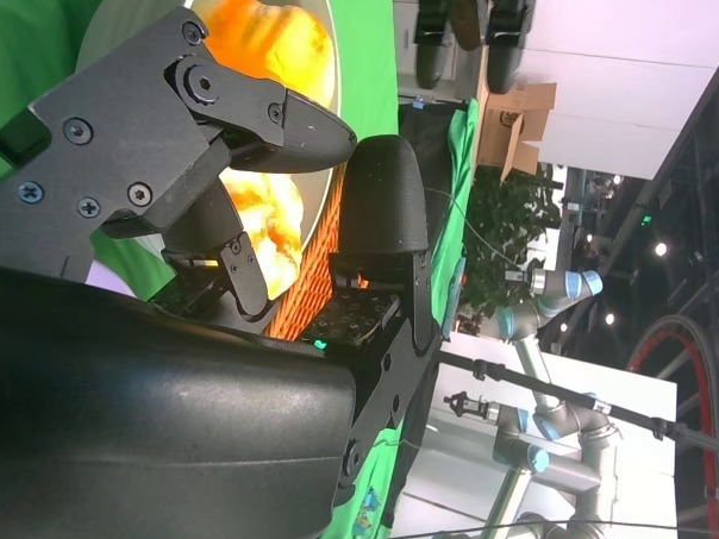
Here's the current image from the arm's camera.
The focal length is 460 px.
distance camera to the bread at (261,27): 0.24 m.
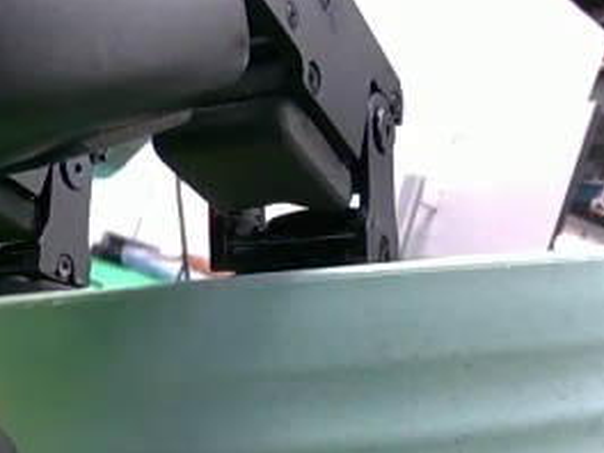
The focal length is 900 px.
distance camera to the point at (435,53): 2.05 m.
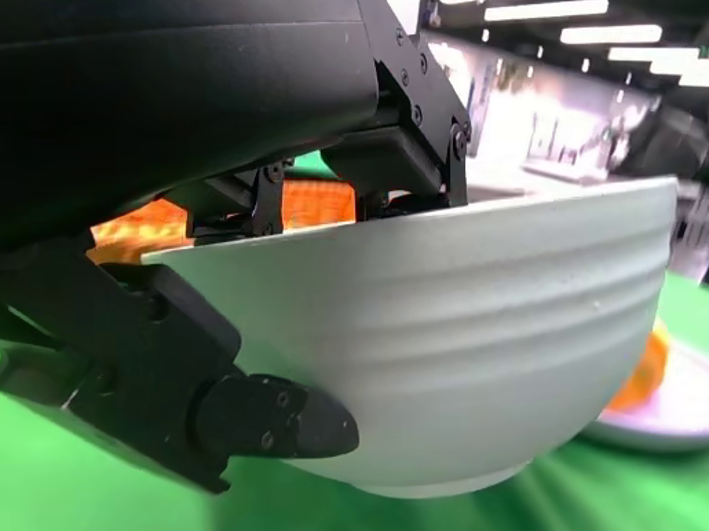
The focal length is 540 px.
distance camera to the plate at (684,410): 0.34 m.
